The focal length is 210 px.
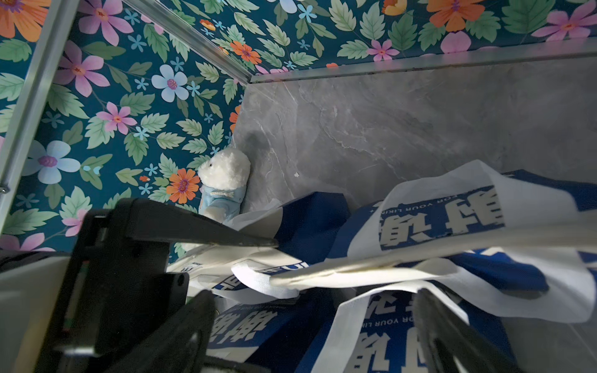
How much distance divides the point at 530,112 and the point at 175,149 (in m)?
0.750

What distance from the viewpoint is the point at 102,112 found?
466 mm

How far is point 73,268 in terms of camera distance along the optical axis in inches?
4.16

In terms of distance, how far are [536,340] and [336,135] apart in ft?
1.277

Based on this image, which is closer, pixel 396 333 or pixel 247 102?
pixel 396 333

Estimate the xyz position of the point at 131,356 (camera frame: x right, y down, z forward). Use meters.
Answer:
(-0.055, 0.051, 0.065)

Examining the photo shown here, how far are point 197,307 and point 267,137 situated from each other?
0.516 meters

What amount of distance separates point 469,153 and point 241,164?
0.454 metres

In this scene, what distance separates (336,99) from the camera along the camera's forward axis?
46.5 cm

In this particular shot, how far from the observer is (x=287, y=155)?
51.8cm

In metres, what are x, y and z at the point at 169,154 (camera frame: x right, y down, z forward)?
(-0.393, -0.071, 0.590)

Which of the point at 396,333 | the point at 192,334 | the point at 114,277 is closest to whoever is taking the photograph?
the point at 192,334

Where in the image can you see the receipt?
[354, 268]

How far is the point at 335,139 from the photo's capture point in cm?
44.5

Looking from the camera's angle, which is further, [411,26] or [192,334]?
[411,26]

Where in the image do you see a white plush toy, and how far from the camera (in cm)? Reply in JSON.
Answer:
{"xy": [224, 174], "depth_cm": 49.3}

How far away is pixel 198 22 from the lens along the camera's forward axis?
509mm

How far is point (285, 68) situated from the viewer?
1.888 ft

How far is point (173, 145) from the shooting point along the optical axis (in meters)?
0.591
